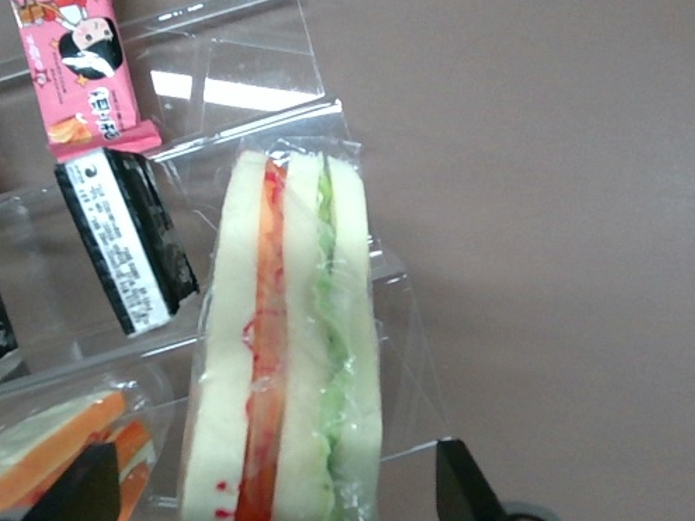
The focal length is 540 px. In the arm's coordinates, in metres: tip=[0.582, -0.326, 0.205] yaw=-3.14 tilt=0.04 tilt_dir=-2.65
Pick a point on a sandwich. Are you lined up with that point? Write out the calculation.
Sandwich: at (284, 399)
Going straight down, the gripper lands at: (282, 446)
Offset right in the image ≈ 0.002 m
Offset up in the image ≈ 0.019 m
Image right, in the arm's axes = (cos(yaw), sin(yaw)) = (cos(-3.14), sin(-3.14)) = (-1.000, -0.002)
Image up, in the arm's axes = (-sin(yaw), cos(yaw)) = (0.002, -1.000)
Move = offset right × image right + offset up × image up = 0.002 × (-1.000, -0.002) + 0.019 × (0.002, -1.000) = (-0.002, -0.019) m
Target = tip + move = (0.582, -0.326) + (-0.002, -0.019) = (0.580, -0.345) m
Distance to move = √((-0.002)² + (-0.019)²) = 0.019 m
Lined up (within 0.02 m)? 0.019 < 0.02, so yes
